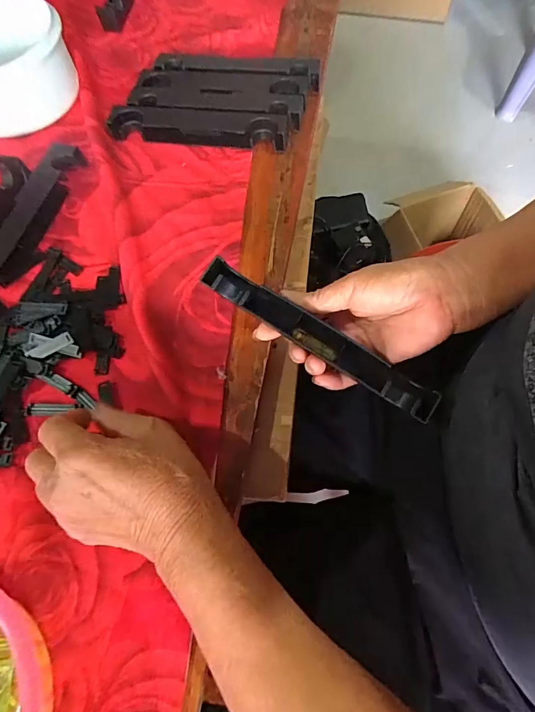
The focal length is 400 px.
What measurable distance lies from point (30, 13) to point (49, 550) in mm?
544

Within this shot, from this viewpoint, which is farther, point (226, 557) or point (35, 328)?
point (35, 328)

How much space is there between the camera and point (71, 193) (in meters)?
0.43

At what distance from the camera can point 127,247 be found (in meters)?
0.39

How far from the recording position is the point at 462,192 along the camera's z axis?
782mm

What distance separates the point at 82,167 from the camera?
0.44 metres

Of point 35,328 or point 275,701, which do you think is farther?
point 35,328

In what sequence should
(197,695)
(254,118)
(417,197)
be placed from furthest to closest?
(417,197)
(254,118)
(197,695)

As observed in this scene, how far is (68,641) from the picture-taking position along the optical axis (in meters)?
0.29

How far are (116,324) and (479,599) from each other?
1.153ft

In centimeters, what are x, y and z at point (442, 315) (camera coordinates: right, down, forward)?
(12.4, -2.9, 26.9)

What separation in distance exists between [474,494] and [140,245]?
358mm

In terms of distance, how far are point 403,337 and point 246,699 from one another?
0.23 metres

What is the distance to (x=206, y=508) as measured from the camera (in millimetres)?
253

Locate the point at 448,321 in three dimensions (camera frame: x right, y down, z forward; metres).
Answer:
(0.128, -0.025, 0.270)

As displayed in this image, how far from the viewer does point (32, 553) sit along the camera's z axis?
0.31 metres

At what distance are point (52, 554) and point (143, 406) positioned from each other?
0.12 meters

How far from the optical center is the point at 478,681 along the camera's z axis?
11.78 inches

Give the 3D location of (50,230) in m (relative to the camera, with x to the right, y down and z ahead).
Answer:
(-0.216, -0.129, 0.419)

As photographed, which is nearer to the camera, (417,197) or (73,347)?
(73,347)

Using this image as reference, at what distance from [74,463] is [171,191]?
0.29m

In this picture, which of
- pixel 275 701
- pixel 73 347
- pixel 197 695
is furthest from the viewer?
pixel 73 347

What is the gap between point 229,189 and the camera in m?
0.41
